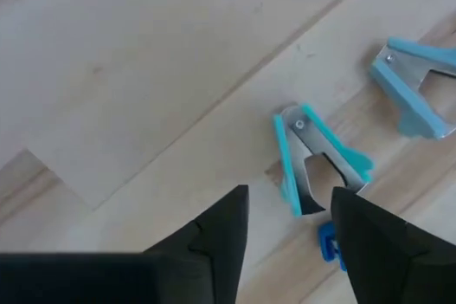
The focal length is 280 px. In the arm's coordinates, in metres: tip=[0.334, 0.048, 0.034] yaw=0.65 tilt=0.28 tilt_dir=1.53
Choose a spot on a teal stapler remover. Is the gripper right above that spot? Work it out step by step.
Teal stapler remover: at (316, 161)
Spot straight below the gripper: (268, 171)
Error right in the picture: about 0.027 m
Error up in the picture: about 0.004 m
Picture right, in the arm's axes = (cos(yaw), sin(yaw)) = (cos(0.65), sin(0.65)) = (0.796, 0.605)
Picture up, in the arm's axes = (-sin(yaw), cos(yaw)) = (-0.605, 0.796)
Move = error right * picture right + error up * picture up = 0.027 * (0.796, 0.605) + 0.004 * (-0.605, 0.796) = (0.019, 0.020) m
New position = tip + move = (0.334, 0.048) + (0.019, 0.020) = (0.353, 0.068) m
Length of the move = sqrt(0.019^2 + 0.020^2) = 0.028 m
Lined up (within 0.02 m)? 0.028 >= 0.02, so no
